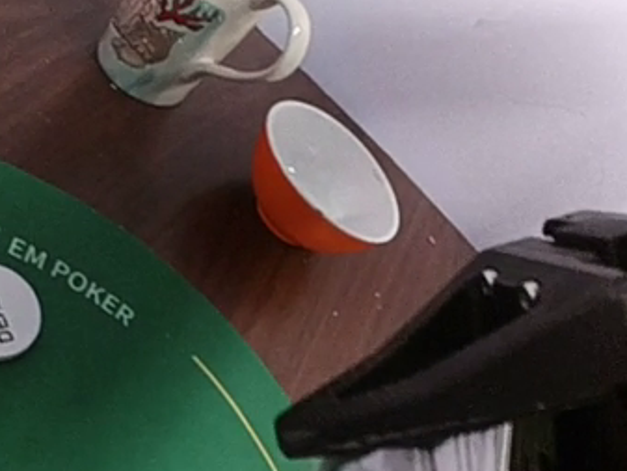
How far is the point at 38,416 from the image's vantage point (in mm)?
234

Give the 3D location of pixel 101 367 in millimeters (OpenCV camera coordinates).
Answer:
(-97, 60, 270)

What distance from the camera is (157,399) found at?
282 mm

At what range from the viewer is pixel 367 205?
1.468 feet

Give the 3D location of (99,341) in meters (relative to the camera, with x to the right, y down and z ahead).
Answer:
(-0.100, 0.049, 0.278)

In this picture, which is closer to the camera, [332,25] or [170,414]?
[170,414]

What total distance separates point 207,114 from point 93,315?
0.701 ft

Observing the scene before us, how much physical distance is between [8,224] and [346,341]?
230 millimetres

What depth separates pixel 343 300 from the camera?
1.432 feet

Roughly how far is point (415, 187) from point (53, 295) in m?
0.438

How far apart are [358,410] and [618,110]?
59.3 centimetres

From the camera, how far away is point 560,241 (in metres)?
0.150

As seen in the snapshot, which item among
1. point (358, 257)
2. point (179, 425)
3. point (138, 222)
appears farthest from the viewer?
point (358, 257)

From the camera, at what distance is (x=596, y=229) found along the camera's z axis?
0.140 meters

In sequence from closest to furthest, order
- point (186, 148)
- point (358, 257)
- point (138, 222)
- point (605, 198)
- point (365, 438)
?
point (365, 438), point (138, 222), point (186, 148), point (358, 257), point (605, 198)

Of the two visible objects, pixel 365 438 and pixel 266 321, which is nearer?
pixel 365 438

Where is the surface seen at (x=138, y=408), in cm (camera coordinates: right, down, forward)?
(-8.0, 7.9, 27.1)

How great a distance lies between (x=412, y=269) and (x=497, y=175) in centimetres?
20.3

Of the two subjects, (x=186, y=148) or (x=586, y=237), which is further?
(x=186, y=148)

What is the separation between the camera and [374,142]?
0.646 metres

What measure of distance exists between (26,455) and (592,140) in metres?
0.605

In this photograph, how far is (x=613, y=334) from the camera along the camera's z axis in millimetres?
108

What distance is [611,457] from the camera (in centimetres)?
13.3
